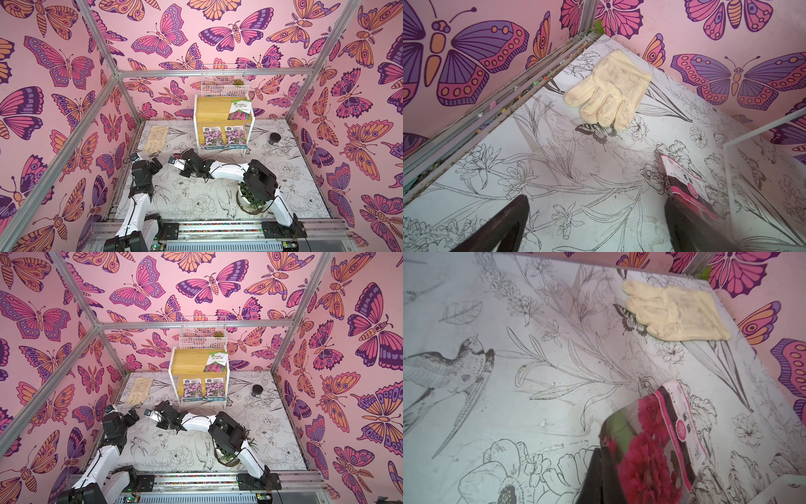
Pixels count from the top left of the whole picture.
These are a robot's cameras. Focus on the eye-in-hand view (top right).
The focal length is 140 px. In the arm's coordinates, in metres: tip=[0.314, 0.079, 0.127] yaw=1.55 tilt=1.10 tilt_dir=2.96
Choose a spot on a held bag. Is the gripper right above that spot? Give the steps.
Held bag: pixel (684, 180)
Where the gripper would land: (570, 216)
Error right in the picture ≈ 0.192 m
Error up in the picture ≈ 0.051 m
Picture right, in the arm's axes = (cos(yaw), sin(yaw)) = (cos(1.55), sin(1.55)) = (0.021, 1.000)
Picture up, in the arm's axes = (-sin(yaw), cos(yaw)) = (-1.000, 0.021)
Move = error right × picture right + error up × picture up = 0.192 × (0.021, 1.000) + 0.051 × (-1.000, 0.021) = (-0.047, 0.193) m
Target = tip + move = (0.314, 0.079) + (-0.047, 0.193) = (0.267, 0.272) m
Distance to move = √((-0.047)² + 0.193²) = 0.199 m
Lined up (within 0.02 m)? 0.199 ≥ 0.02, so no
